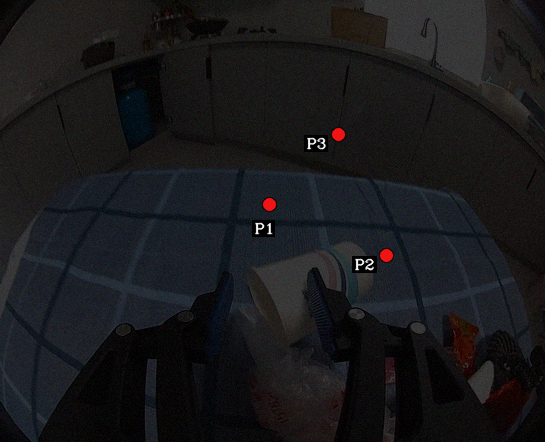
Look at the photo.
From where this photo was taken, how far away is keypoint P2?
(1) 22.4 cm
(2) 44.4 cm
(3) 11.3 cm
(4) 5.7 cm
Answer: 1
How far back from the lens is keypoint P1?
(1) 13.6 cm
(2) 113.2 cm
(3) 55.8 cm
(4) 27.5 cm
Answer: 4
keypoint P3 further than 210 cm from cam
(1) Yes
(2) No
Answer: 2
